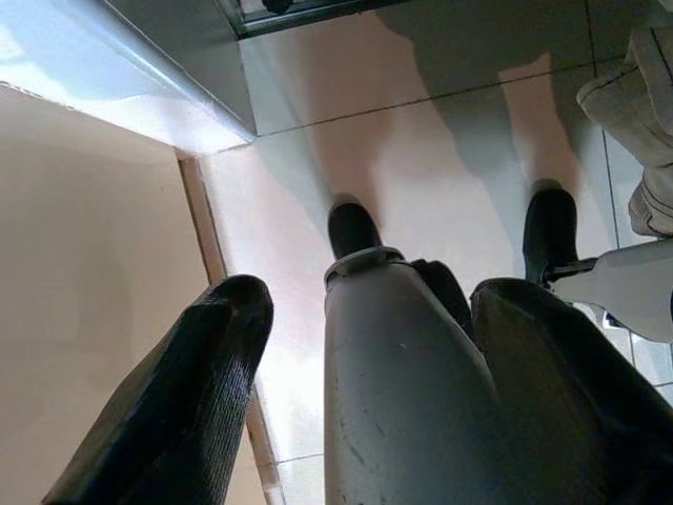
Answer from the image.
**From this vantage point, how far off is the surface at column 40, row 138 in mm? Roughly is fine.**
~295 millimeters.

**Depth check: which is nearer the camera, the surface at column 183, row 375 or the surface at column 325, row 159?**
The surface at column 183, row 375.

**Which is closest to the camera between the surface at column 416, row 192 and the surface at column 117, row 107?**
The surface at column 117, row 107.

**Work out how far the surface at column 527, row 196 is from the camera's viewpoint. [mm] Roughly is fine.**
~615 millimeters.

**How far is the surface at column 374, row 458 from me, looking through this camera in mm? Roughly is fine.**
~111 millimeters.

